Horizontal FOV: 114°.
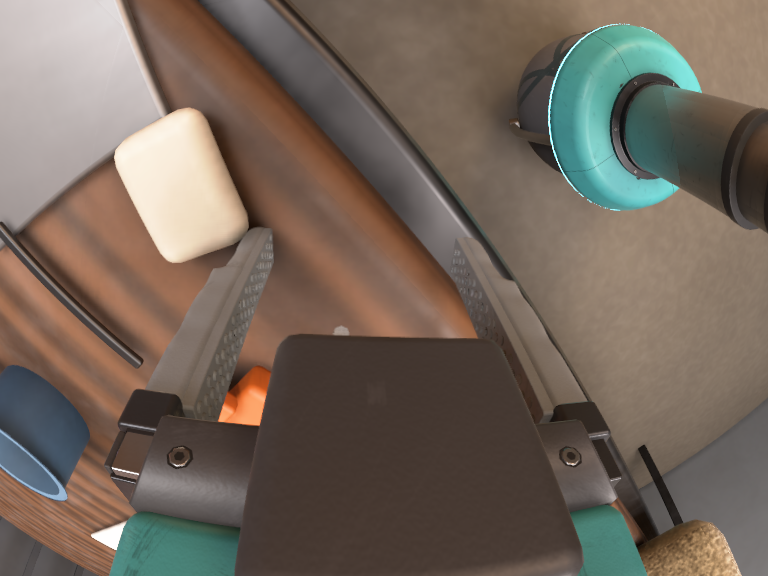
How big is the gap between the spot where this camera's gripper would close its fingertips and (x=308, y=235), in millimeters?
25

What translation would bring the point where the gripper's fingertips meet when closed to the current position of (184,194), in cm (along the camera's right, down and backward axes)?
(-6.7, -1.8, 3.7)

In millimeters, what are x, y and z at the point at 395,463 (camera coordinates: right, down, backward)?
(1, 17, -34)

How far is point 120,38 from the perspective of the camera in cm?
10.4

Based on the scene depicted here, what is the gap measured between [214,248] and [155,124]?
0.184 feet

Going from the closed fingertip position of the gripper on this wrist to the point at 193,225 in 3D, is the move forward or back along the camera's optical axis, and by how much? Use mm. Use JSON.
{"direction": "back", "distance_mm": 30}

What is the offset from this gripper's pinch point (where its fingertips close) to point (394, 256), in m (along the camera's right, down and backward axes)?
(0.014, 0.003, -0.004)

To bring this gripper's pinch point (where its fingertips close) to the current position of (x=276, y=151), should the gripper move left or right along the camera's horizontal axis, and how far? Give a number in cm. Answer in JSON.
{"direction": "left", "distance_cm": 3.4}

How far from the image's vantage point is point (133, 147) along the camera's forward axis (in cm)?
11.8

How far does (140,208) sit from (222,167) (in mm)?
39

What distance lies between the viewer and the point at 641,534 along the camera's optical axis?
50.9 cm

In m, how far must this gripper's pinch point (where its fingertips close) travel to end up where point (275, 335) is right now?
0.065

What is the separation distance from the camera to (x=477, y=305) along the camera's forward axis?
5.26 inches

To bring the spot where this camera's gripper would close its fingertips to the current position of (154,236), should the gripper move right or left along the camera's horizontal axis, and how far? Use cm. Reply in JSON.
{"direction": "left", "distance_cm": 8.6}

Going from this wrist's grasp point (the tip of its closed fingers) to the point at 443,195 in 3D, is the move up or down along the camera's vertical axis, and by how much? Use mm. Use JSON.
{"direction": "up", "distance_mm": 34}

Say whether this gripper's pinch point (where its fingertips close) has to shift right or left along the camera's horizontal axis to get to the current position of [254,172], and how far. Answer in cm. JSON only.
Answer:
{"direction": "left", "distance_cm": 4.3}

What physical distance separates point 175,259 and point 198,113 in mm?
61

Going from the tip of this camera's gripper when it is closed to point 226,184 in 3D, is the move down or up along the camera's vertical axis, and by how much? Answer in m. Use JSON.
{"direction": "up", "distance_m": 0.022}

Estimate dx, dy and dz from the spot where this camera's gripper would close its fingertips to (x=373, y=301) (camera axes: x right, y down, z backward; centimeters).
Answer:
(0.4, 2.3, -1.2)

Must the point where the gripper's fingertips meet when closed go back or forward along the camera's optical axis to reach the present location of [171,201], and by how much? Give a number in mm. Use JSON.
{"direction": "back", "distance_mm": 36}
